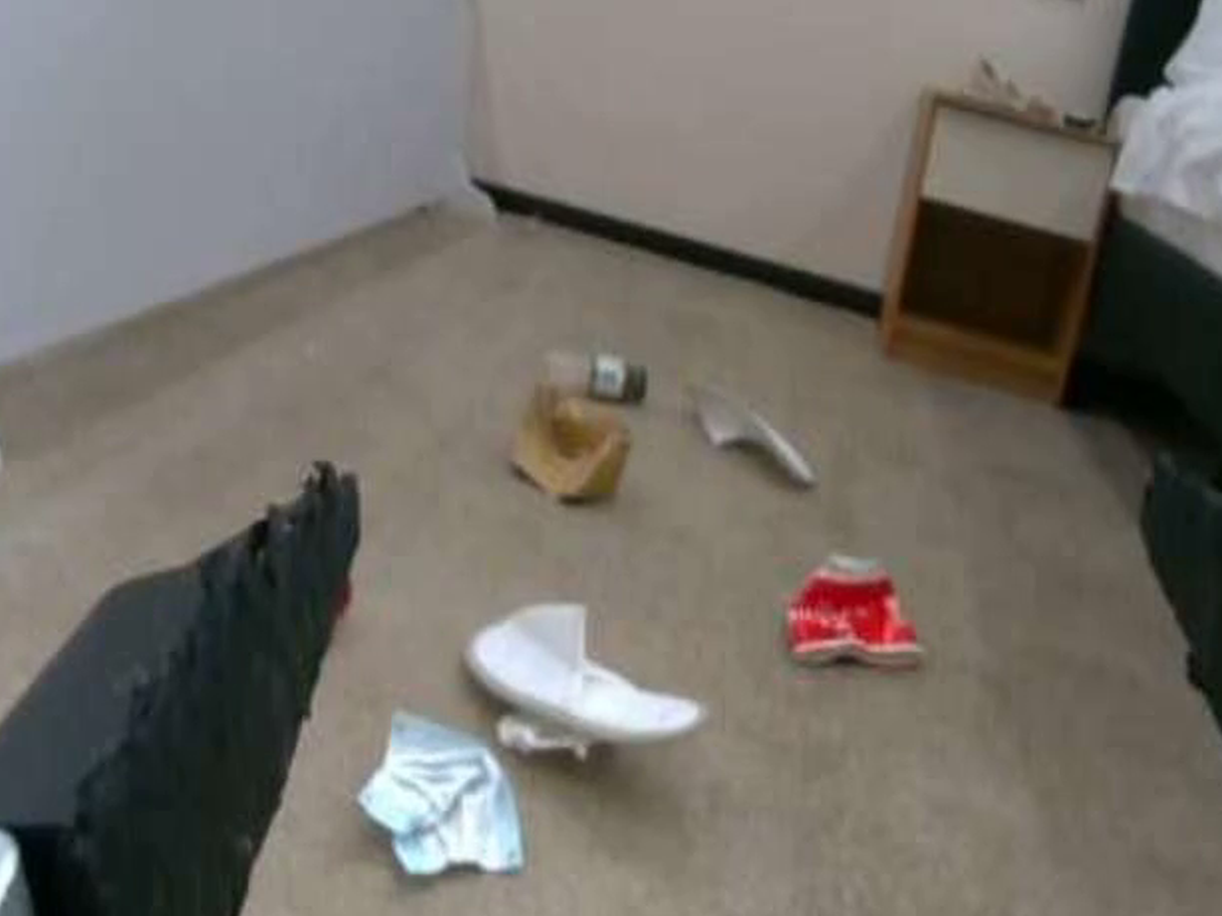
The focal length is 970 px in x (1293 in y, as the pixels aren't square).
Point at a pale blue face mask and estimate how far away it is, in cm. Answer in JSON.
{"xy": [436, 793], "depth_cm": 74.9}
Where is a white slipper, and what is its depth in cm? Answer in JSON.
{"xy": [726, 422], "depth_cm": 153.2}
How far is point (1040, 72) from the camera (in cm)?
226.0
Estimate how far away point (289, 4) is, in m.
1.632
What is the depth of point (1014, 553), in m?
1.415
